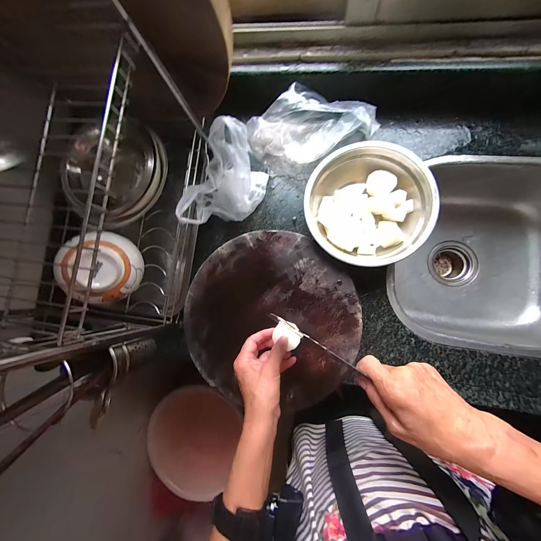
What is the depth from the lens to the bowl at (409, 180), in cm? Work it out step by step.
Edge pixels: (303, 203), (439, 203)
Real size parallel to the image plane ≈ 24.6 cm
Size in pixels = 439 - 303 = 136 px
Focal length ≈ 240 px
Distance = focal length × real size / size in pixels = 240 × 24.6 / 136 = 43.4 cm
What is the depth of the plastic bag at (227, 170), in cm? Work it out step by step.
Edge pixels: (235, 117), (190, 223)
Real size parallel to the image plane ≈ 21.2 cm
Size in pixels = √((235 - 190)² + (223 - 117)²) = 115 px
Distance = focal length × real size / size in pixels = 240 × 21.2 / 115 = 44.2 cm
